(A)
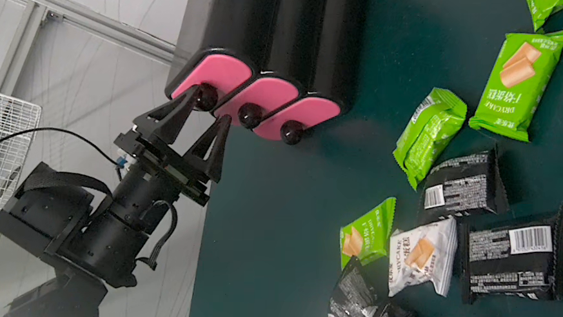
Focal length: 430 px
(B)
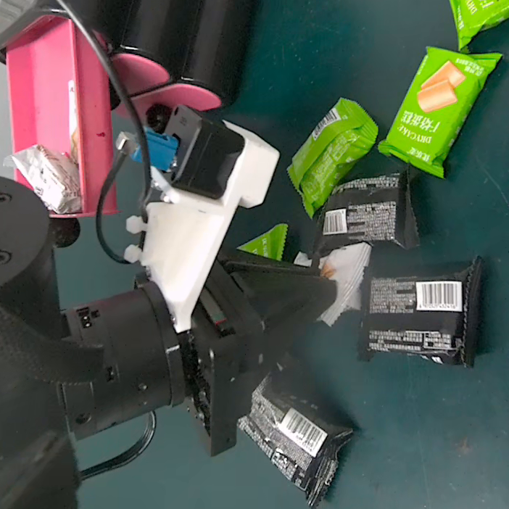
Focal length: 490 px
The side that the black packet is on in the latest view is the right.
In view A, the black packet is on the right.
